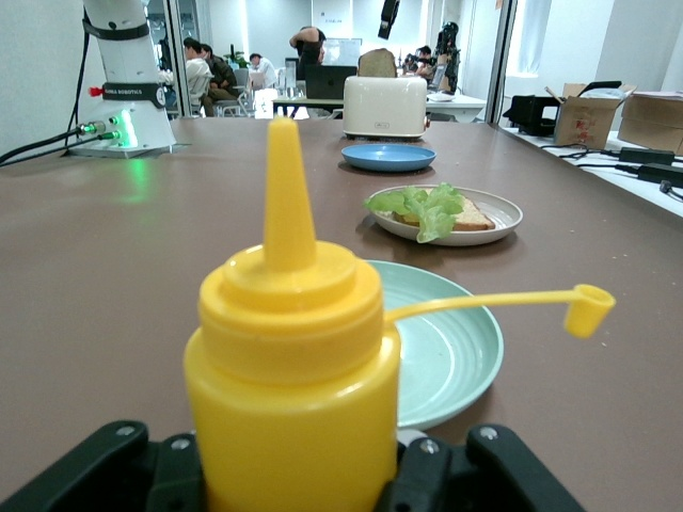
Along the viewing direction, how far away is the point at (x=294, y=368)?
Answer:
2.9 in.
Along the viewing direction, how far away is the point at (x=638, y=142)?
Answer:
45.3 in.
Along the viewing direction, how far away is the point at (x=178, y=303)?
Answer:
14.2 in.
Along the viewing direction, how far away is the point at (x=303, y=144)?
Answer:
42.1 in.
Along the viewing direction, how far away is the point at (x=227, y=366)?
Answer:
3.0 in.
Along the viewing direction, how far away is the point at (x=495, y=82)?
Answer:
58.6 in.
